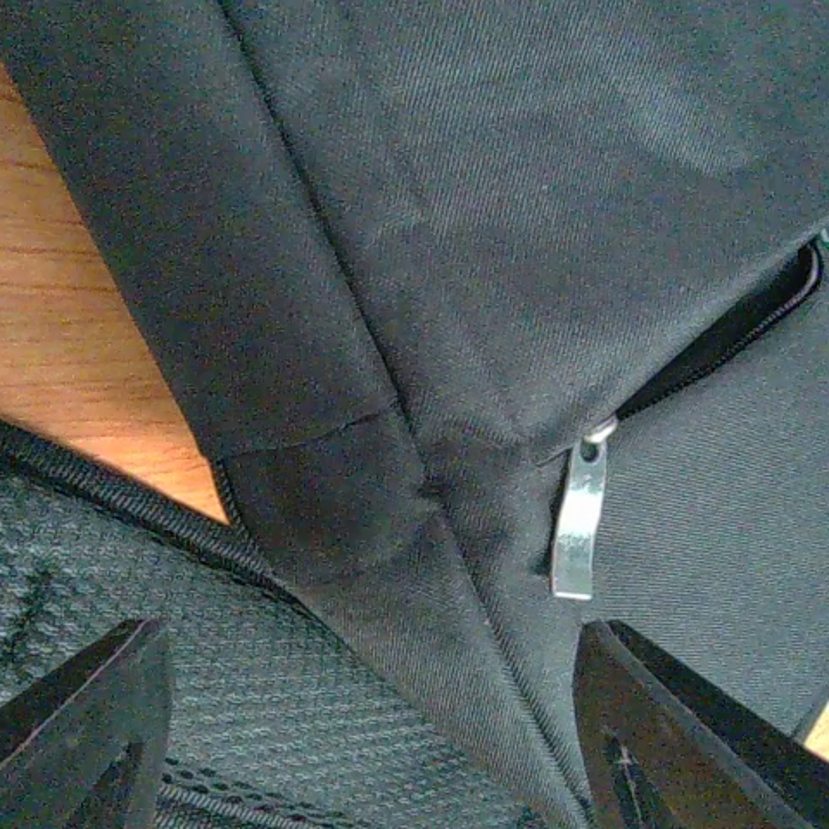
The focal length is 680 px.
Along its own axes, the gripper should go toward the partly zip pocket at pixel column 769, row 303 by 3in right and 1in up.
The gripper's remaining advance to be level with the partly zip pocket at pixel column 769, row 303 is 3in.
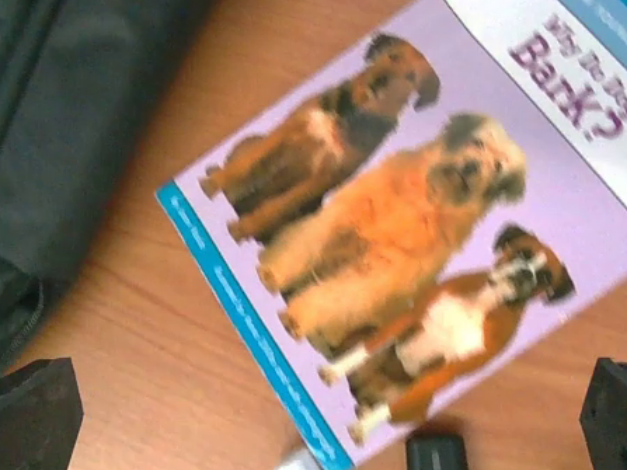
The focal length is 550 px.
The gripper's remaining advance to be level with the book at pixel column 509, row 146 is 6in.
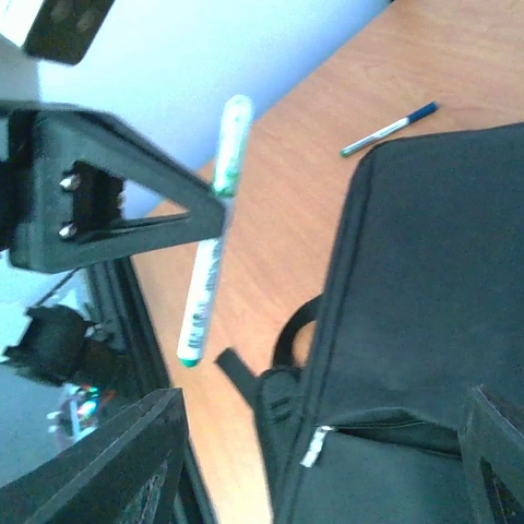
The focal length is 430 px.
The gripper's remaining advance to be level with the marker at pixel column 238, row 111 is 5in.
